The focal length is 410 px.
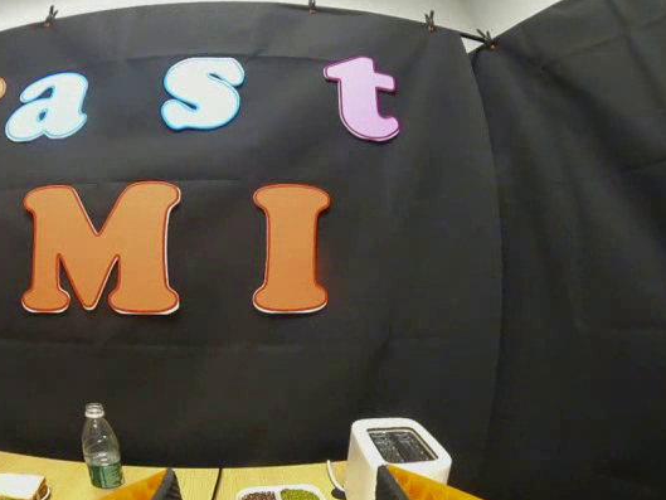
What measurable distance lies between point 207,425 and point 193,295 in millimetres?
336

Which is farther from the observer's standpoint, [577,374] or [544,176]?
[544,176]

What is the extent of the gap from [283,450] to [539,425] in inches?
24.69

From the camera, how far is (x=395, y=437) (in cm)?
55.2

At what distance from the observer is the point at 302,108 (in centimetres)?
93.7

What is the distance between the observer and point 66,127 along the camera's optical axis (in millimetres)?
764

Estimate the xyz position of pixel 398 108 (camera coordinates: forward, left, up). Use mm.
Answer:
(1033, -188, 436)

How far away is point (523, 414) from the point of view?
0.85 m

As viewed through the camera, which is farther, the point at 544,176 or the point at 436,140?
the point at 436,140

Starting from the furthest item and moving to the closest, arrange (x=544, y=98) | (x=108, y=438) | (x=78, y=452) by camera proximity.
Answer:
1. (x=544, y=98)
2. (x=78, y=452)
3. (x=108, y=438)

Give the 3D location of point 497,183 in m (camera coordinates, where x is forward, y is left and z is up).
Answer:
(1.061, -0.467, 0.221)

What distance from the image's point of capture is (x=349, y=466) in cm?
58.0

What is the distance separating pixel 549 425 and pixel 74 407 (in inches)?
43.81

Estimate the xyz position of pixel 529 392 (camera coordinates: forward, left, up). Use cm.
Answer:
(85.8, -50.1, -37.2)

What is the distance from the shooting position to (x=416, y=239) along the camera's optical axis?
38.26 inches

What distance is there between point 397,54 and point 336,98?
297 millimetres

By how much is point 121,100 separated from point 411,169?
0.73m

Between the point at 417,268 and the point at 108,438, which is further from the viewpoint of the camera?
the point at 417,268

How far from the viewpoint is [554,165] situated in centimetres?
88.9

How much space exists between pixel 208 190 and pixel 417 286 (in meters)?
0.54

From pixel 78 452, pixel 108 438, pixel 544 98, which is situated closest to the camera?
pixel 108 438

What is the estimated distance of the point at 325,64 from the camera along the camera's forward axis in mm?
972

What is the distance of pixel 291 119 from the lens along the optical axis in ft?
3.03
